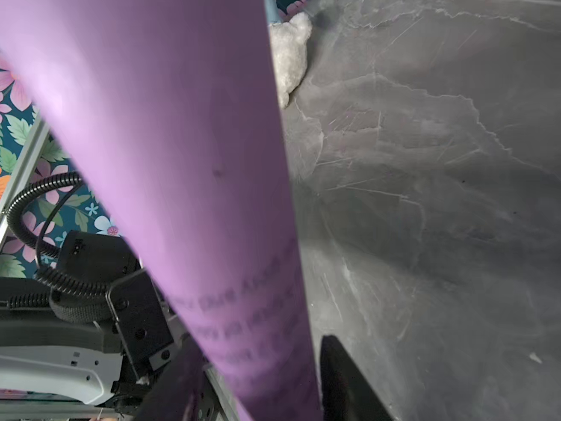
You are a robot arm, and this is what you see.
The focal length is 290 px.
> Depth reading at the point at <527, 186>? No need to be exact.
24 centimeters
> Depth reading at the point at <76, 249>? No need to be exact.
23 centimeters
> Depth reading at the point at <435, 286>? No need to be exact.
27 centimeters
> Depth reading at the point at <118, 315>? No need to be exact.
17 centimeters
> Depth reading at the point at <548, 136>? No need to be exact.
23 centimeters
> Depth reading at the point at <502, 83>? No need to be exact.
27 centimeters
